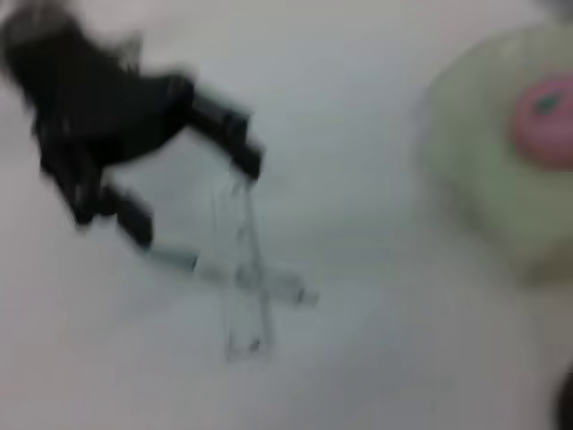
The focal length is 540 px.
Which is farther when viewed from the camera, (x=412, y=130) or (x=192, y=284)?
(x=412, y=130)

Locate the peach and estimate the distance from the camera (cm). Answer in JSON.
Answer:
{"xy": [544, 122], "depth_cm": 39.1}

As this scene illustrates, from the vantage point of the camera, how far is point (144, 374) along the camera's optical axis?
0.358 metres

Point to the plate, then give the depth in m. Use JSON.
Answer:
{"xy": [484, 178], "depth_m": 0.404}

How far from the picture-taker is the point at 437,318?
1.159 feet

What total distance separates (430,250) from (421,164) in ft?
0.274

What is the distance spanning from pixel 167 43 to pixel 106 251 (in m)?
0.275

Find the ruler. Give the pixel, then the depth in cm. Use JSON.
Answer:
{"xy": [240, 288], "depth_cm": 38.8}

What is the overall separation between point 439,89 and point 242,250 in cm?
18.8

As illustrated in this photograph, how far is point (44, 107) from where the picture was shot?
321 millimetres

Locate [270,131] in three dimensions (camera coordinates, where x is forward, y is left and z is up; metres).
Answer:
(0.487, 0.020, 0.077)

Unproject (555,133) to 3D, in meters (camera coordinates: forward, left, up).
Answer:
(0.385, -0.185, 0.058)

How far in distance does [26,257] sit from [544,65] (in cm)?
43.5

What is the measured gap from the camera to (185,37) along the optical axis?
1.965 ft

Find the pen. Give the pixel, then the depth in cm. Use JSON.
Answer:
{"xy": [282, 289], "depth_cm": 38.1}

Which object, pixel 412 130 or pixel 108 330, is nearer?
pixel 108 330

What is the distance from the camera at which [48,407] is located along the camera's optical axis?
0.353m

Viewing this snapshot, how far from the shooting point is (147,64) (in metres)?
0.576

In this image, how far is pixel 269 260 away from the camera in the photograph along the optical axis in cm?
40.0

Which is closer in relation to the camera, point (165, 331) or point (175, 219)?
point (165, 331)

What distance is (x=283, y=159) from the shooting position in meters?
0.462
